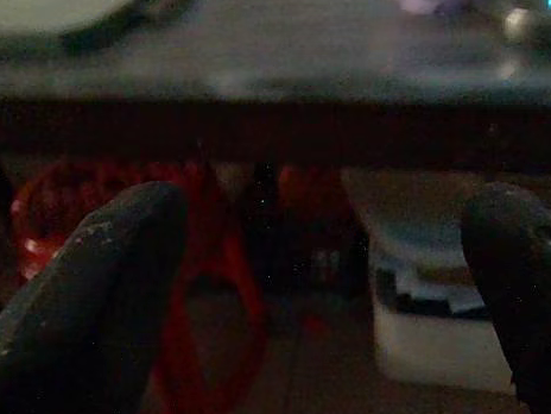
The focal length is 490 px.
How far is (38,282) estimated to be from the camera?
0.220 ft

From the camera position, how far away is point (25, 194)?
0.679 metres

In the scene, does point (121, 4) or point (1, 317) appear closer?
point (1, 317)

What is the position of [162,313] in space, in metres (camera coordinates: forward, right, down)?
(0.091, -0.021, 0.019)

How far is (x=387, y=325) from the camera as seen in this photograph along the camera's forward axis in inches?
32.99

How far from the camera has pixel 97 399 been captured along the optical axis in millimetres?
66

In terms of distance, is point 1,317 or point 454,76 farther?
point 454,76

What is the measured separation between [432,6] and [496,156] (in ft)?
0.558

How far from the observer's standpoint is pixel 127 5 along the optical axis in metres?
0.453

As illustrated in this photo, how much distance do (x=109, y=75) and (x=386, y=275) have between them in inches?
22.65

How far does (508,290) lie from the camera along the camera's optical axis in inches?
3.24

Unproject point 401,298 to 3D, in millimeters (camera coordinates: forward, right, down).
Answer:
(791, 208, 148)

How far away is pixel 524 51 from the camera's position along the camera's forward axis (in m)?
0.355

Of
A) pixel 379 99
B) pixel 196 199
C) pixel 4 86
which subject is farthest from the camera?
pixel 196 199

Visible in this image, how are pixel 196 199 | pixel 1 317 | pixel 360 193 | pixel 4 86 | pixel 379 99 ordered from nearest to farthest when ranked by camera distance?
pixel 1 317 → pixel 379 99 → pixel 4 86 → pixel 196 199 → pixel 360 193

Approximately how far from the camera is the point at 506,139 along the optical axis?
0.325 metres

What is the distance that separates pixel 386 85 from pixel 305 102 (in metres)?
0.059

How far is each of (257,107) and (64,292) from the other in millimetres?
289

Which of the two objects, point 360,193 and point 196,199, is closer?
point 196,199

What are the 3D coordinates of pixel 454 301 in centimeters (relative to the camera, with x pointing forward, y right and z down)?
(75.4, 28.1, 14.7)

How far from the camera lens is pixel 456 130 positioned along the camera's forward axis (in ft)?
1.072

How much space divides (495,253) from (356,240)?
2.890 ft

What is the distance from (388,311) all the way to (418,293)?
0.213ft
